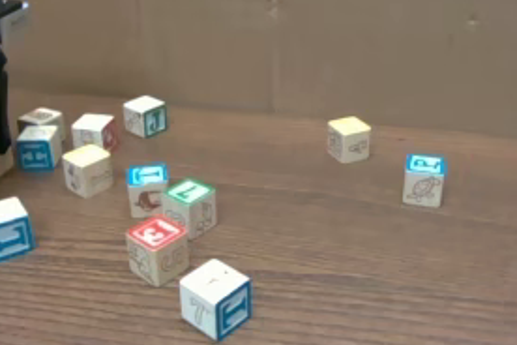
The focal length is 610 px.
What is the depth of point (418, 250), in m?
0.43
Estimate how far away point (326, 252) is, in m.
0.43
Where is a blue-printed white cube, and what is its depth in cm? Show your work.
Position in the image: (216, 289)
Edge pixels: (186, 276), (247, 320)
Size in pixels = √((247 − 186)² + (320 − 276)²) = 75 px
True size ≈ 4.5 cm
Distance = focal length × true size ÷ size in pixels = 610 × 4.5 ÷ 75 = 36.6 cm
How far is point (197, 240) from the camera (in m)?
0.45
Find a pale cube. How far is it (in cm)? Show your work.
Position in the image: (158, 242)
Edge pixels: (153, 218), (163, 283)
Size in pixels = √((163 − 153)² + (283 − 218)²) = 66 px
True size ≈ 4.3 cm
Distance = focal length × true size ÷ size in pixels = 610 × 4.3 ÷ 66 = 39.7 cm
